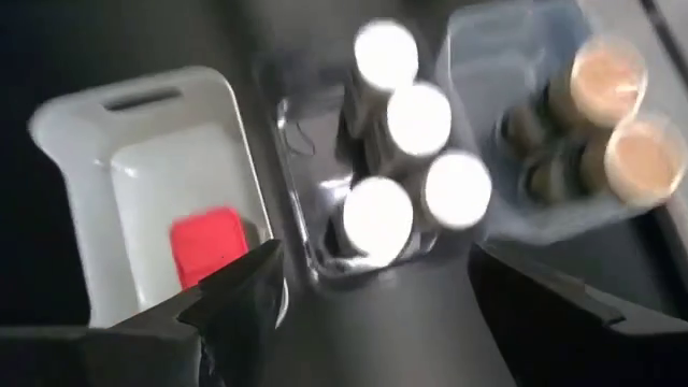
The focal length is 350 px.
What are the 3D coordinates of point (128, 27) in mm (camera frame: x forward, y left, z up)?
(355, 222, 172)

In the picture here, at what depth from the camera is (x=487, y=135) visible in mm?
366

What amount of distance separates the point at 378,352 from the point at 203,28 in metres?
0.363

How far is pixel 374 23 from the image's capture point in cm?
38.4

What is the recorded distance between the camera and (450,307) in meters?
0.331

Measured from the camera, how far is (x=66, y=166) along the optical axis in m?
0.264

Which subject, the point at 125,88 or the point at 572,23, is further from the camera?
the point at 572,23

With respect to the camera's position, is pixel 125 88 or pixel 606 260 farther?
pixel 606 260

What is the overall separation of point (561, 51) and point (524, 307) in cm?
34.5

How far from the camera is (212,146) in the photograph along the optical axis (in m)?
0.335

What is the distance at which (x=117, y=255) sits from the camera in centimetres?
29.5

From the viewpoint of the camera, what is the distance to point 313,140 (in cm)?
34.8

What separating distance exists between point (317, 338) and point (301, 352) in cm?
1.8

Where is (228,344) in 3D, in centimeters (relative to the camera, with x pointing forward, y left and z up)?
(6.9, 2.3, -2.9)

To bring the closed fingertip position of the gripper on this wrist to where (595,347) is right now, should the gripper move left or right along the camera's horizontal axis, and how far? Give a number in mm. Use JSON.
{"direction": "right", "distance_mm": 34}

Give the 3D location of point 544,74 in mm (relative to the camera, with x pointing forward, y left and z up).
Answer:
(365, -205, 127)

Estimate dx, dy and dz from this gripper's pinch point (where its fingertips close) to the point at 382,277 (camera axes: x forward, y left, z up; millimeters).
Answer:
(221, -22, -57)

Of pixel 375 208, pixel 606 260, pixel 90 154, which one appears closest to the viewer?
pixel 375 208

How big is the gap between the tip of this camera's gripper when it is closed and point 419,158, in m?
0.144

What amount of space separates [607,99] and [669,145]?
0.174 feet

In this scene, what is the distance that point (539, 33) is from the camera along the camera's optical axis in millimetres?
338

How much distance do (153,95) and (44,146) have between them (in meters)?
0.082

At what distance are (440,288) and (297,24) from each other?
30.8 cm

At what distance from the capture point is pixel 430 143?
9.36 inches

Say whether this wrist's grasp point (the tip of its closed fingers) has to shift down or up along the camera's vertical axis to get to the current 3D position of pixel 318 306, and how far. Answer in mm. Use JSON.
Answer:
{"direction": "down", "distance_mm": 81}

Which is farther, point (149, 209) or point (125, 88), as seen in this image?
point (149, 209)

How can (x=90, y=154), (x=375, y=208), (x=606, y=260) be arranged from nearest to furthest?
(x=375, y=208) → (x=90, y=154) → (x=606, y=260)
